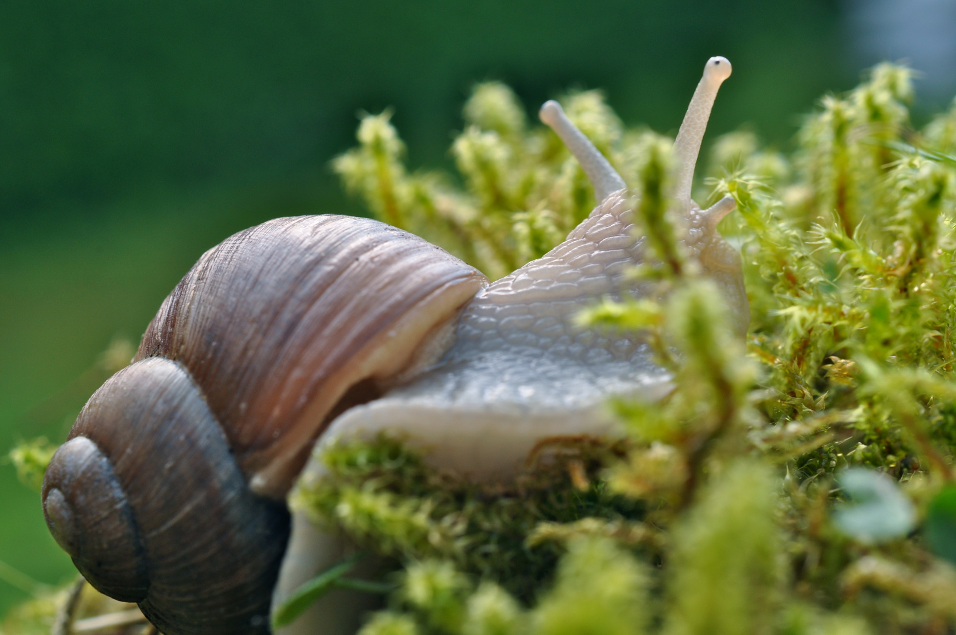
Query: How far are the small green leaf at (311, 592) and the brown shell at (302, 327) from each other? Answer in cm.
Result: 2.1
